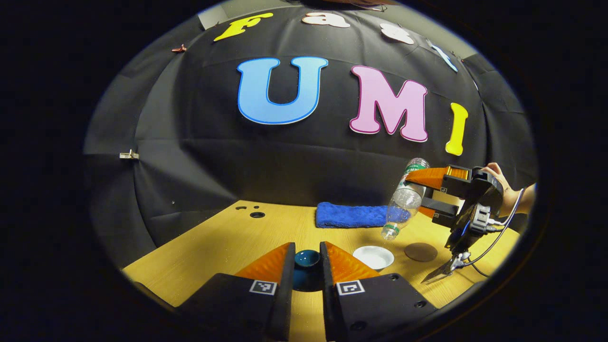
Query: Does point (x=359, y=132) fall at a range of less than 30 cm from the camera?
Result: No.
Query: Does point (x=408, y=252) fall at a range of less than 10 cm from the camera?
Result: No.
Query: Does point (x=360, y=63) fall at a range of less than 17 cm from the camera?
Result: No.
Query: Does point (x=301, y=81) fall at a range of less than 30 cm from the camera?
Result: No.
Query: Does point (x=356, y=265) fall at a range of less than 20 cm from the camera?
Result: Yes.
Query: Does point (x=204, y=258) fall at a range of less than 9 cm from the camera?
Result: No.
